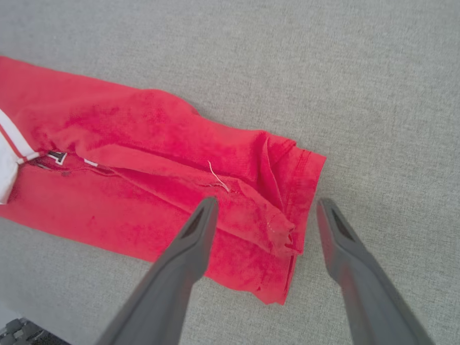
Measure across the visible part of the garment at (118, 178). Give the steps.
Real size ≈ 14.3 cm
Edge pixels: (98, 246), (146, 89)
Size in pixels = √((146 − 98)² + (246 − 89)²) = 164 px
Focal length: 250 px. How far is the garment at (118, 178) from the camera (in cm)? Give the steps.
Depth = focal length × real size / size in pixels = 250 × 14.3 / 164 = 21.8 cm
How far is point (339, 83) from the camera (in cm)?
22.4
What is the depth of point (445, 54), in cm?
22.4
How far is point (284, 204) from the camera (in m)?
0.174
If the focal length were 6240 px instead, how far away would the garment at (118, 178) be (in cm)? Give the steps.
Depth = focal length × real size / size in pixels = 6240 × 14.3 / 164 = 544.1 cm
